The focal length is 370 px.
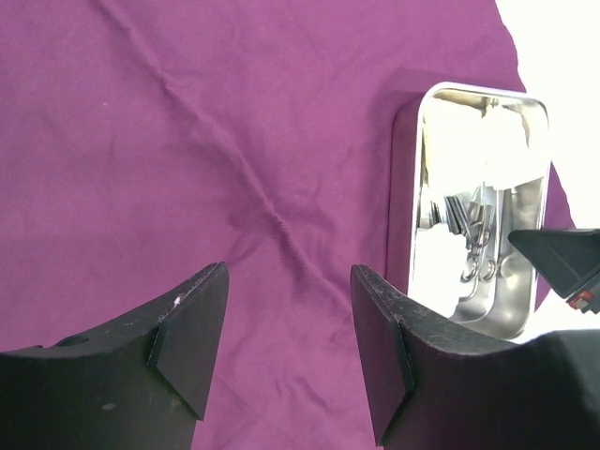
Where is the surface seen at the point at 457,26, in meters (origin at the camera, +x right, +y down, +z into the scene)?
(0.143, -0.187, 0.334)

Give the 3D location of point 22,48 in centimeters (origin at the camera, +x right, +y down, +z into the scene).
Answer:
(-15.9, -10.3, 20.7)

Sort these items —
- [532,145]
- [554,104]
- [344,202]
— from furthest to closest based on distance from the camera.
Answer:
[554,104], [532,145], [344,202]

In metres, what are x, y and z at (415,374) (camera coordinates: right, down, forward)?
(0.021, 0.027, 0.068)

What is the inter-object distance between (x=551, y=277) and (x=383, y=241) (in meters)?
0.157

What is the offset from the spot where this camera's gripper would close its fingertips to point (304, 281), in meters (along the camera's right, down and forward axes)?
(0.007, 0.027, 0.158)

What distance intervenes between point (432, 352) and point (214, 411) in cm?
28.0

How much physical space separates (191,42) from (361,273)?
204 mm

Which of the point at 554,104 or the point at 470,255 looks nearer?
the point at 470,255

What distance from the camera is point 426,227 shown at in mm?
331

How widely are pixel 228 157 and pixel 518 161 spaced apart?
27.3 centimetres

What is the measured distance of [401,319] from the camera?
88 mm

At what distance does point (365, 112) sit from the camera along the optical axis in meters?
0.310

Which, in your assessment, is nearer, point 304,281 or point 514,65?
point 304,281

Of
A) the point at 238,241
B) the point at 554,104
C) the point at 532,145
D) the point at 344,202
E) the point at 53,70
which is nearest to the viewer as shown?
the point at 53,70

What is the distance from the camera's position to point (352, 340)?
1.107 ft

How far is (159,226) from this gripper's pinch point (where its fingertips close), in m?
0.143

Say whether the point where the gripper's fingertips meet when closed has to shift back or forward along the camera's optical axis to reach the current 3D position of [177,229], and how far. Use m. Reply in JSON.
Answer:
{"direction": "forward", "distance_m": 0.111}

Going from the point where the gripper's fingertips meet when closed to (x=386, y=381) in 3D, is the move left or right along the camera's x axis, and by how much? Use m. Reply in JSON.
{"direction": "right", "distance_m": 0.027}

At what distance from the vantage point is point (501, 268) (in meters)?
0.376

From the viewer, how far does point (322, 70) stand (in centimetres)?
28.8

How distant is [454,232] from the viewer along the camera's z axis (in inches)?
13.42

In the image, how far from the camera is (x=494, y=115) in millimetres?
343

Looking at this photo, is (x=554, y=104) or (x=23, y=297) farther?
(x=554, y=104)

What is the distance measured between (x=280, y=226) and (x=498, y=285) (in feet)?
0.801

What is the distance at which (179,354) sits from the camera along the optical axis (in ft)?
0.305

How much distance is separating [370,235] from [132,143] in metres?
0.206
